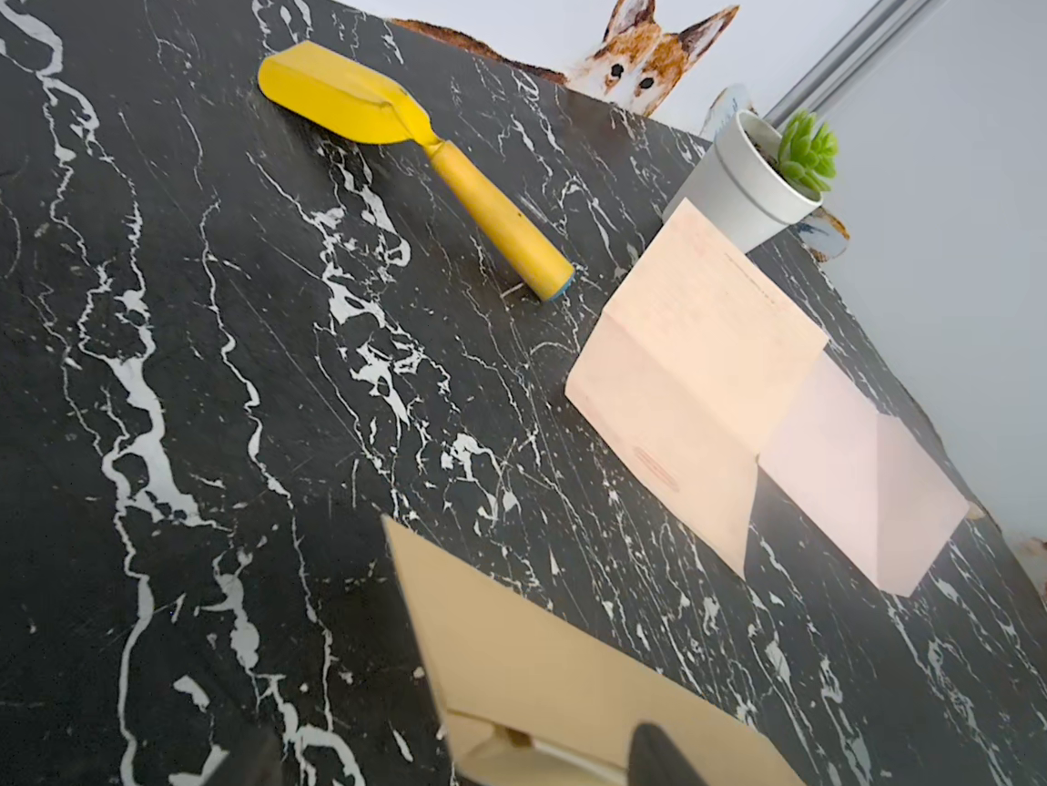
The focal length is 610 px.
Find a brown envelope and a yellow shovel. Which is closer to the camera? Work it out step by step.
Brown envelope: pixel (704, 348), depth: about 40.5 cm
Yellow shovel: pixel (309, 78), depth: about 31.8 cm
Depths: 31.8 < 40.5
Closer to the camera: yellow shovel
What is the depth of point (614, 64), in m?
0.58
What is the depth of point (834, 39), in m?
0.66
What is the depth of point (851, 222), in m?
0.69
